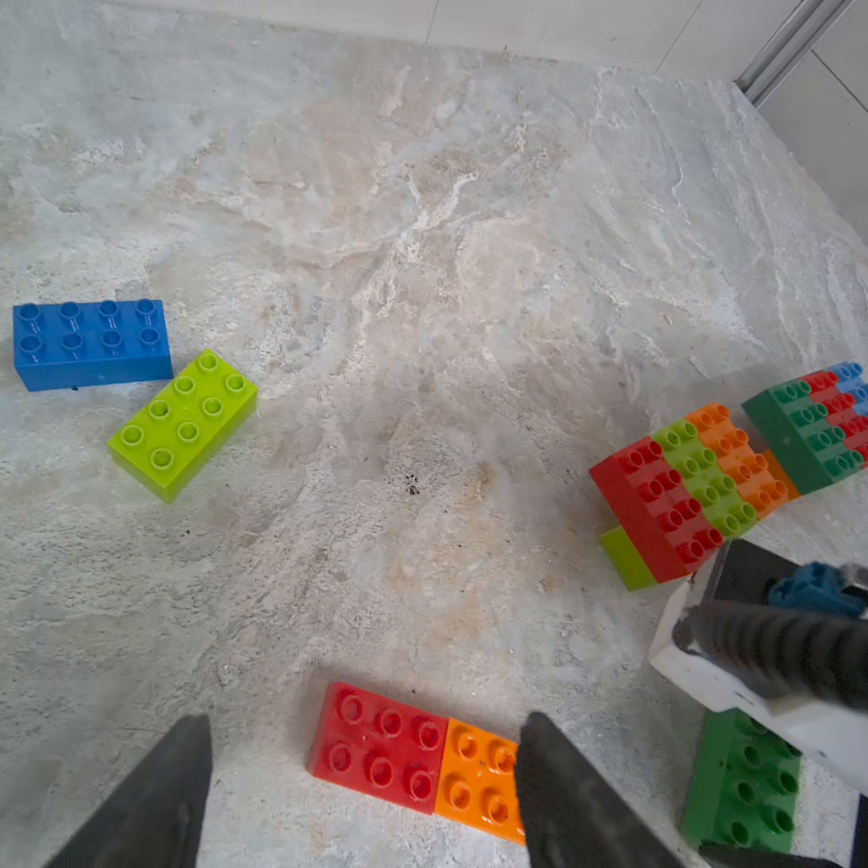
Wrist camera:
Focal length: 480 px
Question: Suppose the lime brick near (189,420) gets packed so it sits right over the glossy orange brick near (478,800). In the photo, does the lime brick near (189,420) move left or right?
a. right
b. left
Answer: a. right

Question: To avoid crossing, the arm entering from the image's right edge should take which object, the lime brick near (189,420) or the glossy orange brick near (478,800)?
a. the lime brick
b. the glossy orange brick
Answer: b. the glossy orange brick

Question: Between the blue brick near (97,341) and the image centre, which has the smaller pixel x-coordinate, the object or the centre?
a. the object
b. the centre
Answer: a. the object

